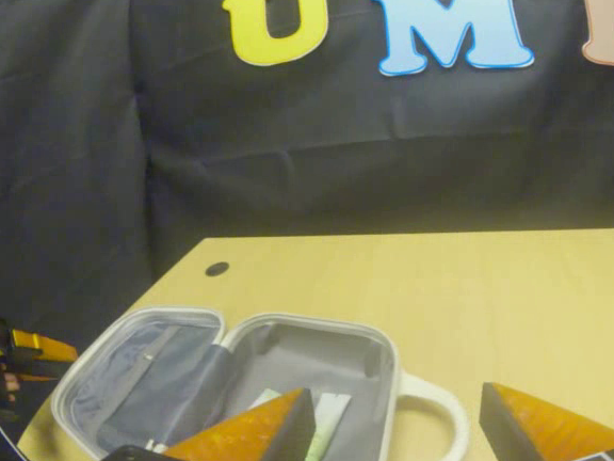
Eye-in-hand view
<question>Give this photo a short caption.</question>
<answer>Open case on a pale table</answer>
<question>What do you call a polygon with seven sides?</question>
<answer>A heptagon</answer>
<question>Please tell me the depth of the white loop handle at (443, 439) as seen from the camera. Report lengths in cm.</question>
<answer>It's about 25.5 centimeters away.</answer>
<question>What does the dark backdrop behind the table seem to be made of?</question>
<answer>It seems to be made of black fabric.</answer>
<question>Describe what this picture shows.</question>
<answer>An open grey case with a white handle and a few small items inside sits on a light wood-look table, with orange-tipped gripper fingers in front and colourful letters on a black backdrop behind.</answer>
